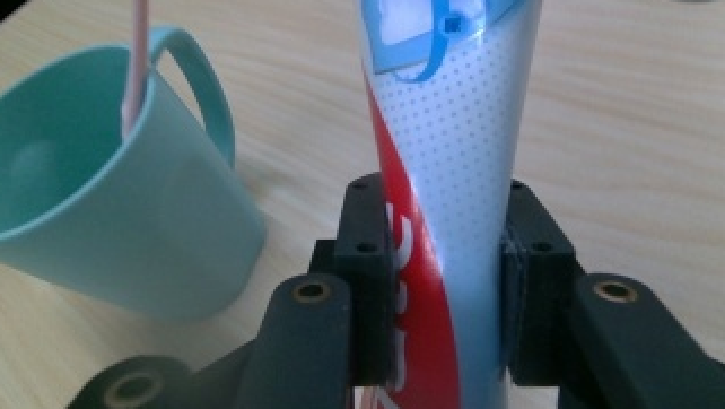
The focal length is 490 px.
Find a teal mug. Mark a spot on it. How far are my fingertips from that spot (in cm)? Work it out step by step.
Where the fingertips would meet: pixel (428, 213), depth ≈ 11.2 cm
Teal mug: pixel (123, 218), depth ≈ 16.0 cm
Ahead = object depth - fingertip depth = 16.0 - 11.2 = 4.8 cm
Right of the fingertips ≈ -9.6 cm
Down from the fingertips ≈ 0.4 cm
Distance = √(ahead² + right² + down²) = √(4.8² + (-9.6)² + 0.4²) = 10.7 cm
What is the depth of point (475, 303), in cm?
8.4
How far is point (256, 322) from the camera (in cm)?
21.9
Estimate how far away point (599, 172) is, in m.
0.218
